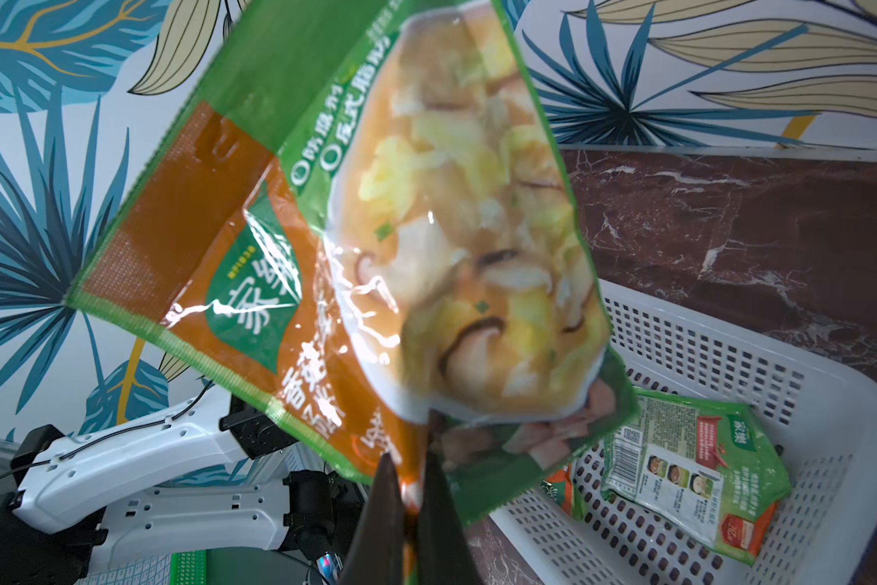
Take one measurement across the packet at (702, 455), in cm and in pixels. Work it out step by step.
True size ~ 12.4 cm
Edge pixels: (672, 521), (728, 402)
Size in pixels = sqrt((728 - 672)**2 + (521 - 402)**2) = 132 px
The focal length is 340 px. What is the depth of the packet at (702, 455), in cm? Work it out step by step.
Depth = focal length * true size / size in pixels = 340 * 12.4 / 132 = 31.9 cm
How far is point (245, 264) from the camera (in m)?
0.105
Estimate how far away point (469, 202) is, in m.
0.085
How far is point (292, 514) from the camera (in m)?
0.450
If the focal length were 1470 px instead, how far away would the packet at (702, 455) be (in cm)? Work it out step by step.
Depth = focal length * true size / size in pixels = 1470 * 12.4 / 132 = 138.1 cm
